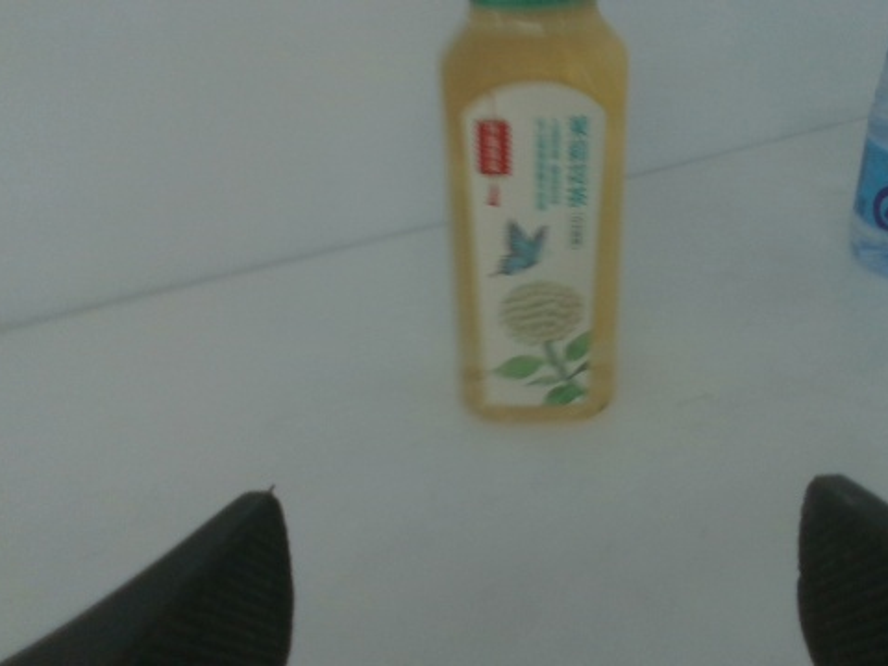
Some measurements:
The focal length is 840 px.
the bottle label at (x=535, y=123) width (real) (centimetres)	4.1
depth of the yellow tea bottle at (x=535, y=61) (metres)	0.249
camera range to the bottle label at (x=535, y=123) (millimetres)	253
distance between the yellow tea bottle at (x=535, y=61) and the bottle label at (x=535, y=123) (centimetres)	1.7
